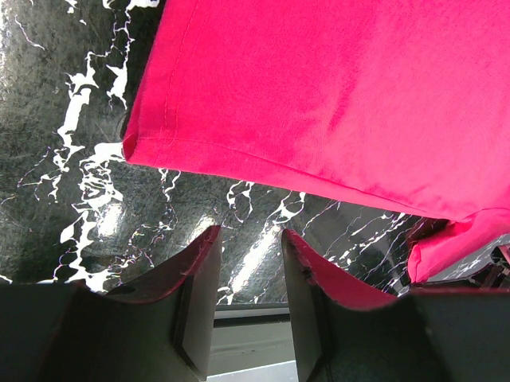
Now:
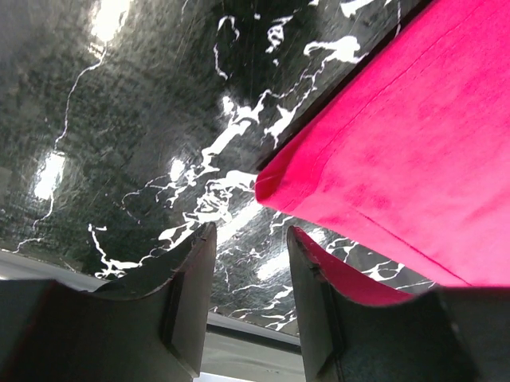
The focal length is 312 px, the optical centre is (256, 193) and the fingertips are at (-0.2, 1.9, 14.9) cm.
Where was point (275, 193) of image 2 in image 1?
[138, 146]
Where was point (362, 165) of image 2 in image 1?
[213, 103]
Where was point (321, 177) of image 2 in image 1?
[178, 123]
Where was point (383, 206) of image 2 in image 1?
[251, 137]
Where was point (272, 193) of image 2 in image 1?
[135, 148]
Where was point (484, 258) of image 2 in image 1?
[363, 163]
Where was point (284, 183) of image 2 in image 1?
[142, 134]
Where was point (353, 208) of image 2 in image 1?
[225, 148]
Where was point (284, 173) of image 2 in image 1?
[138, 126]
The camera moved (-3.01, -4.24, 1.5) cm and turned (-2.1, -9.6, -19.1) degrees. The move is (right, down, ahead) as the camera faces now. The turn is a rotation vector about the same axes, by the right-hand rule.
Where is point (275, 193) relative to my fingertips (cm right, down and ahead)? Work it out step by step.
In image 1: (138, 146)
Lens distortion: small
With the camera's turn undone = (138, 146) rotated by (2.1, 9.6, 19.1) degrees = (216, 110)
Shift in y = 110 - 193 = -83 px
Pixels from centre = 110 - 193 = -83 px
Depth = (focal length * move down - pixels from centre * move ahead) / shift = (312 * (-4.24) - (-83) * 1.5) / (-83) = (-1322.88 - (-124.5)) / (-83) = -1198.38 / (-83) = 14.4 cm
Right of the camera = (x - centre x) * depth / focal length = (275 - 256) * 14.4 / 312 = 0.9 cm
Down from the camera = (y - centre y) * depth / focal length = (193 - 193) * 14.4 / 312 = 0.0 cm
From the fingertips = (right, down, depth) - fingertips = (0.9, 0.0, 14.4) - (-0.2, 1.9, 14.9) = (1.1, -1.9, -0.5) cm
Between the fingers? maybe
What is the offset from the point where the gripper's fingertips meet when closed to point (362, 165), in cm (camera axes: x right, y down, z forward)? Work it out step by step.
In image 1: (213, 103)
Lens distortion: small
With the camera's turn undone = (213, 103) rotated by (2.1, 9.6, 19.1) degrees = (298, 90)
Shift in y = 90 - 165 = -75 px
Pixels from centre = 90 - 193 = -103 px
Depth = (focal length * move down - pixels from centre * move ahead) / shift = (312 * (-4.24) - (-103) * 1.5) / (-75) = (-1322.88 - (-154.5)) / (-75) = -1168.38 / (-75) = 15.6 cm
Right of the camera = (x - centre x) * depth / focal length = (362 - 256) * 15.6 / 312 = 5.3 cm
Down from the camera = (y - centre y) * depth / focal length = (165 - 193) * 15.6 / 312 = -1.4 cm
From the fingertips = (right, down, depth) - fingertips = (5.3, -1.4, 15.6) - (-0.2, 1.9, 14.9) = (5.5, -3.3, 0.7) cm
Between the fingers? no
